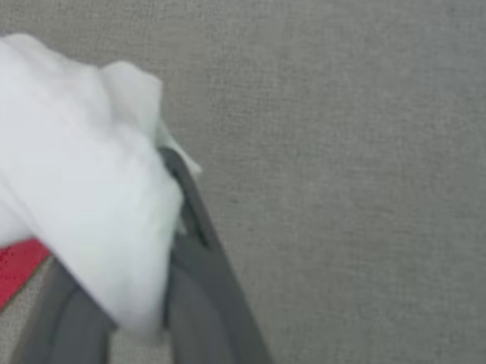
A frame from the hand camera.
(1) Let me check the distance from the desk at [429, 72] to pixel [485, 353]. Use centimetres. Number only.
Solution: 14.2
(2) Guess how far the desk at [429, 72] is from the lens. Use centimetres. Number only.
Solution: 31.7
(3) Which one is deeper in the image, pixel [391, 355] or pixel [294, 8]?
Solution: pixel [294, 8]
